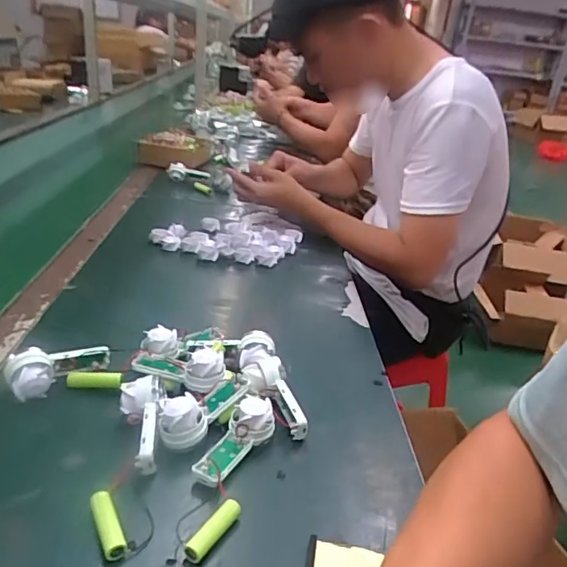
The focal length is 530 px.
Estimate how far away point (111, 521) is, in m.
0.365
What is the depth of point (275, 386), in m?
0.499
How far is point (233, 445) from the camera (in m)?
0.432
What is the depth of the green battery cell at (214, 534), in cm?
38.1
